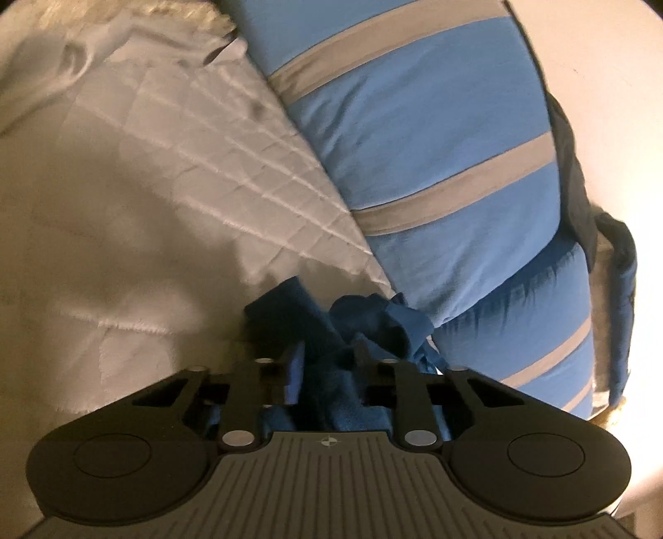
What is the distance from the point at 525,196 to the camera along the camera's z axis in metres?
0.334

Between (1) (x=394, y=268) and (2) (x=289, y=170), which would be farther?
(1) (x=394, y=268)

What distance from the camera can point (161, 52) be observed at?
0.578 ft

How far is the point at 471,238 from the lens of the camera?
0.353m

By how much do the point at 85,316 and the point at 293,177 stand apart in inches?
9.43

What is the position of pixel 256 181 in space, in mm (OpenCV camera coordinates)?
(-61, -80, 248)

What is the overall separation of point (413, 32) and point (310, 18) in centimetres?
10.6

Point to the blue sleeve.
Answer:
(331, 327)

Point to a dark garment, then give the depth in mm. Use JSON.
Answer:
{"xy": [576, 186], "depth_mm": 348}

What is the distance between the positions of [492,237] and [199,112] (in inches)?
14.16

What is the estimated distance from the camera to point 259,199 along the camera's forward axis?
0.244 metres

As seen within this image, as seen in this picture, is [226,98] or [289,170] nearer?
[226,98]

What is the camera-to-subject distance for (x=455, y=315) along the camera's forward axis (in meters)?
0.424

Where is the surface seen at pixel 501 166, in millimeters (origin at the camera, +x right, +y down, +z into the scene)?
(210, -131, 311)

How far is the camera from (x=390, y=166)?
0.316 meters

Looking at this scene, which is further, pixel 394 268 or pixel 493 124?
pixel 394 268

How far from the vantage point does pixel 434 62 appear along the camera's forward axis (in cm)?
25.0

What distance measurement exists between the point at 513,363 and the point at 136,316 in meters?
0.537

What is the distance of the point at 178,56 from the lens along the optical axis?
192mm
